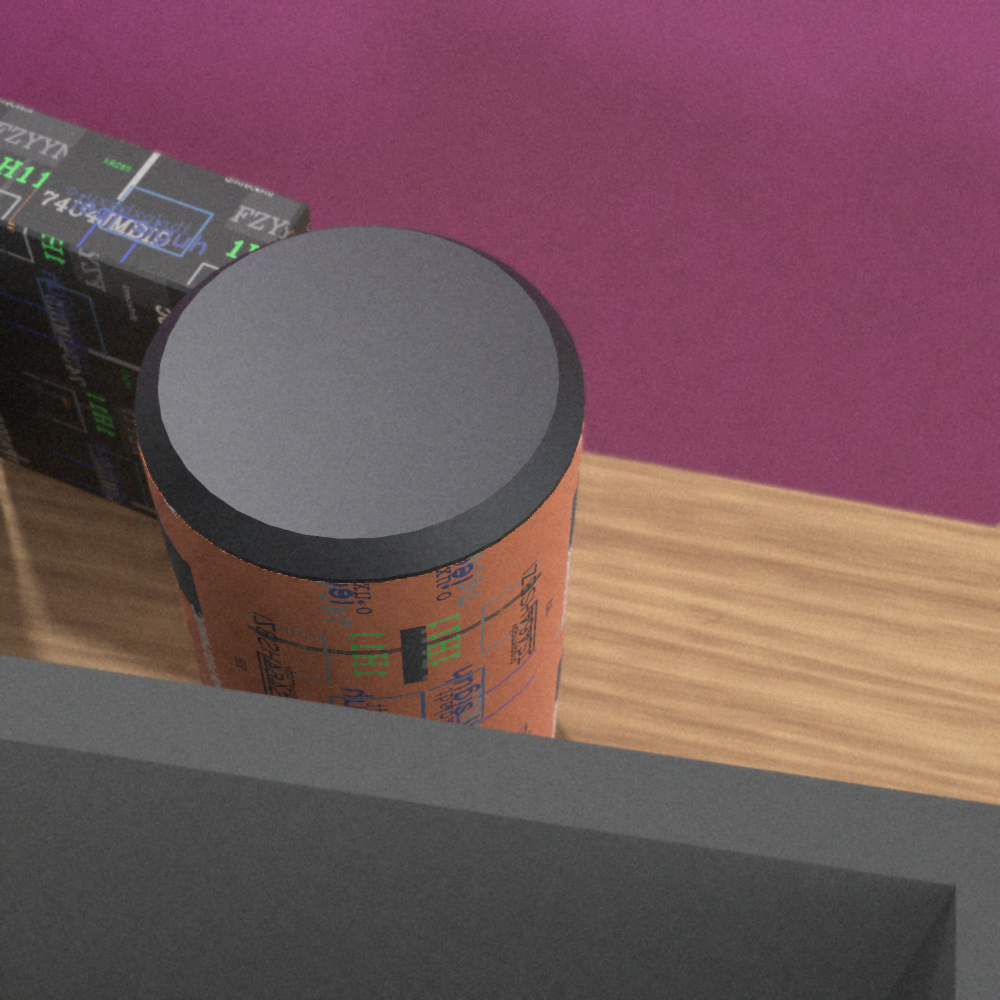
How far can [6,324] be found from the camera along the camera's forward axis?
1.102ft

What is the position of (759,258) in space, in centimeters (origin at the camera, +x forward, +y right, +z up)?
(65.1, 10.0, 9.3)

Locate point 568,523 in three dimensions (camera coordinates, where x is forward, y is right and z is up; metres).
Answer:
(0.258, 0.010, -0.004)

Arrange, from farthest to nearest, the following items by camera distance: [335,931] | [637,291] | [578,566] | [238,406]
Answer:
[637,291], [578,566], [238,406], [335,931]

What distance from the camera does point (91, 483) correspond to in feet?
1.228

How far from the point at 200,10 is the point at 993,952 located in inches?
20.97

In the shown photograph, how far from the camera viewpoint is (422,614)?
0.239 meters

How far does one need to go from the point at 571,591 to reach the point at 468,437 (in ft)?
0.438

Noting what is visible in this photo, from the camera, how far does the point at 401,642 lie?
244mm

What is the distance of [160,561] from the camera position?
1.213 feet

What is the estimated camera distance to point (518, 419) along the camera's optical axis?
24.0cm

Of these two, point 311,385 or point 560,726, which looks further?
point 560,726

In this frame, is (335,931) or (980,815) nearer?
(980,815)

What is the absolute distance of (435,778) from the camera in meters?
0.155

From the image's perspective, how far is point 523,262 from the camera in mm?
681

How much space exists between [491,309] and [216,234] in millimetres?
77
